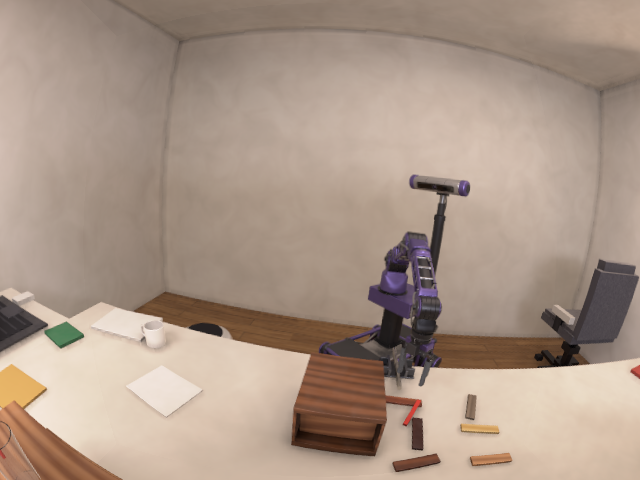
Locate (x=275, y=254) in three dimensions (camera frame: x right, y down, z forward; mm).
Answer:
(-445, 145, 2985)

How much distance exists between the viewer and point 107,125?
2024mm

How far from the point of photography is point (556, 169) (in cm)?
239.2

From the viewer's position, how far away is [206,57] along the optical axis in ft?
8.77

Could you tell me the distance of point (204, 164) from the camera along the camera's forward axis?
2.91 metres

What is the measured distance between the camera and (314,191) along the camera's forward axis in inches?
110.54

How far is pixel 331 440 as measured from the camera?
723mm

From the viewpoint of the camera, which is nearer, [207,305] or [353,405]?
[353,405]

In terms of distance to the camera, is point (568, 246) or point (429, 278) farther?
point (568, 246)

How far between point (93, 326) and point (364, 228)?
2325 millimetres

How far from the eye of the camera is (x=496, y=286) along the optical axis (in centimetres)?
272.6

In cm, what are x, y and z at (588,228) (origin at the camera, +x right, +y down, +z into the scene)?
(301.2, -12.9, 243.2)

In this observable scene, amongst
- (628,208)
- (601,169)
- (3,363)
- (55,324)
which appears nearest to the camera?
(3,363)

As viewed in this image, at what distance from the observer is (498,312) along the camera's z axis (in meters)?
2.77

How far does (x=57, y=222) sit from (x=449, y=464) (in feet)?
8.80

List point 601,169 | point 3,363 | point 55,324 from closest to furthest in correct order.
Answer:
1. point 3,363
2. point 55,324
3. point 601,169

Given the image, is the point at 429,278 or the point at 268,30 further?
the point at 268,30

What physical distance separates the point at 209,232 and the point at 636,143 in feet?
14.94

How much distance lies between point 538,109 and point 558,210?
1071 millimetres

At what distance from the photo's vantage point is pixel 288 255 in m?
2.97

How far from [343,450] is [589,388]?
1165mm

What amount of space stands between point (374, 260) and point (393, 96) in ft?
5.16

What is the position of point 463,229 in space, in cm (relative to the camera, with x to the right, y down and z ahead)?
(138.0, -10.1, 267.3)
